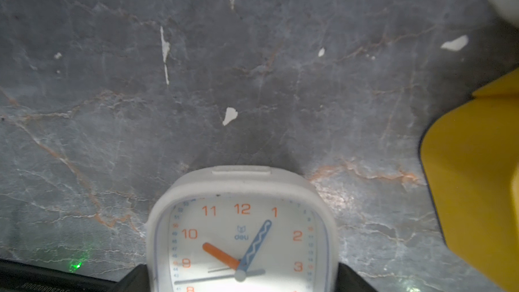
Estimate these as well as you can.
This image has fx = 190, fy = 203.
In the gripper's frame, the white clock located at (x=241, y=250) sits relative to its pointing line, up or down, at 1.1 centimeters up.
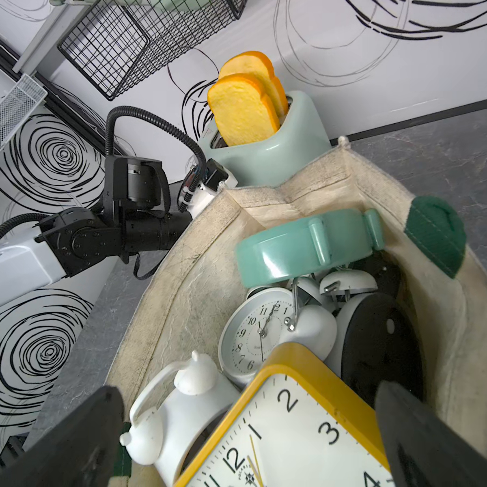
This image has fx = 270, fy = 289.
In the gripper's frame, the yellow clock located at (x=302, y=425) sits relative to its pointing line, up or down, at 6.8 centimeters down.
